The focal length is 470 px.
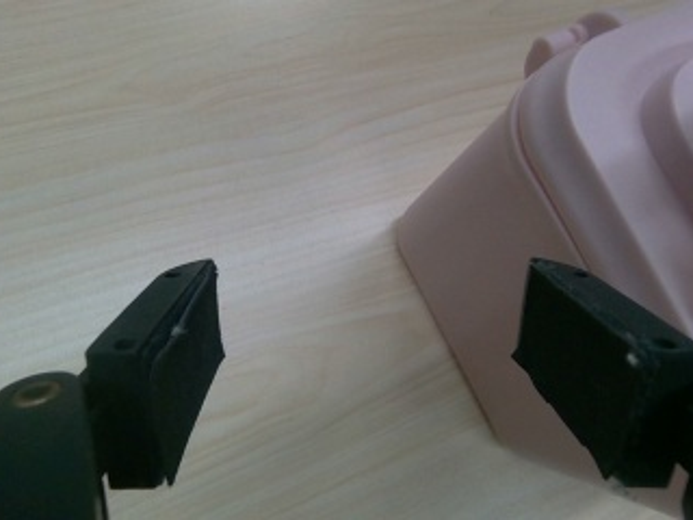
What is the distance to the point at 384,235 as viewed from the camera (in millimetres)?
261

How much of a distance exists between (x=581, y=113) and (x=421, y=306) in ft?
0.48

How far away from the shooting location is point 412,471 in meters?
0.24

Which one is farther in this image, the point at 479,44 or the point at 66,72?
the point at 479,44

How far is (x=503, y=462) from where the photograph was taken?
251 mm

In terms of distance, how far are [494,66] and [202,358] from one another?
0.29 meters

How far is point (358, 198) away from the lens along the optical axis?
0.861 ft

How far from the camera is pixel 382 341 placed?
0.25m

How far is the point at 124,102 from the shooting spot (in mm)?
242

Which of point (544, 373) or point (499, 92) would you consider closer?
point (544, 373)

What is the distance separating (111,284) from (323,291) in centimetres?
10.5

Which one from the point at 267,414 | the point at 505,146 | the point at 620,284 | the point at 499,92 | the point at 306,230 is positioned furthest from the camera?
the point at 499,92

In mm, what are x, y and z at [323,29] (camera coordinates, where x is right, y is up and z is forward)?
(-14, 138, 280)

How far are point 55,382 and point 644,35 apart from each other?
0.17 m

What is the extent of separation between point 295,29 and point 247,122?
68 millimetres

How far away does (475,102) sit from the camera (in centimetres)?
29.4

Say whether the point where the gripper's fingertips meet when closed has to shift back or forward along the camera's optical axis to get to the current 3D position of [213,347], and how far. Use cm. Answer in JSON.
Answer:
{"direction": "back", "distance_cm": 1.9}

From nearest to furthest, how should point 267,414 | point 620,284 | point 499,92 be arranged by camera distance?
point 620,284 → point 267,414 → point 499,92

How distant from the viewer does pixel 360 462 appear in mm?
234

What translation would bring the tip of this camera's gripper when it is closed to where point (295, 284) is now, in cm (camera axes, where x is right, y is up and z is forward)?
(-3.1, -0.5, 13.0)

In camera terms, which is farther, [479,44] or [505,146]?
[479,44]

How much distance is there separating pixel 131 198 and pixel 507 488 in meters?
0.25

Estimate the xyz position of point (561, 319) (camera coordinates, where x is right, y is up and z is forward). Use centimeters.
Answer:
(3.9, -1.1, 8.7)

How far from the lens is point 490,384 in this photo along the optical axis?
229 mm

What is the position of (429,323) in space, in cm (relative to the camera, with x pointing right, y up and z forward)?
(4.5, -3.5, 25.7)

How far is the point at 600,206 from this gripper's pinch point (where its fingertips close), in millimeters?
70

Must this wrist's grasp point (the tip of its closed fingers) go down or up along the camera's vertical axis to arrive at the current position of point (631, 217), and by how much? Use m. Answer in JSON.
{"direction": "up", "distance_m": 0.019}
